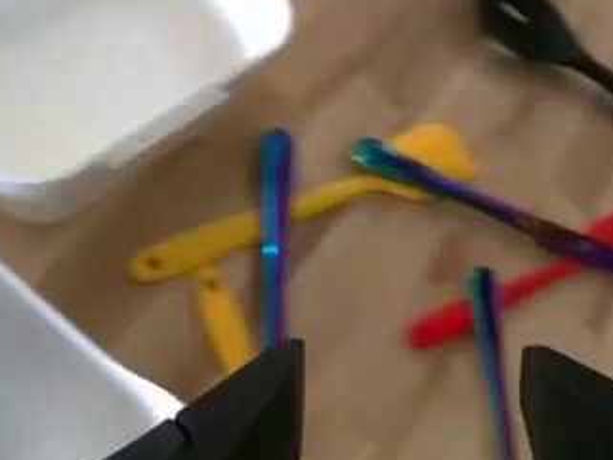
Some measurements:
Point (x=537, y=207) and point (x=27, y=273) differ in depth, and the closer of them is point (x=27, y=273).
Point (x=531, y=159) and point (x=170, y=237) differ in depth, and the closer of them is point (x=170, y=237).
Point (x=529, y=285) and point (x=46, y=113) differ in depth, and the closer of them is point (x=46, y=113).
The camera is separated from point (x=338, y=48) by 36.6 cm.
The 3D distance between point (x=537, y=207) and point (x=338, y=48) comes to 15.8 cm.
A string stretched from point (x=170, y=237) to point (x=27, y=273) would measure 6.3 cm.
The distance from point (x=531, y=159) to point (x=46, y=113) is 28.3 cm.
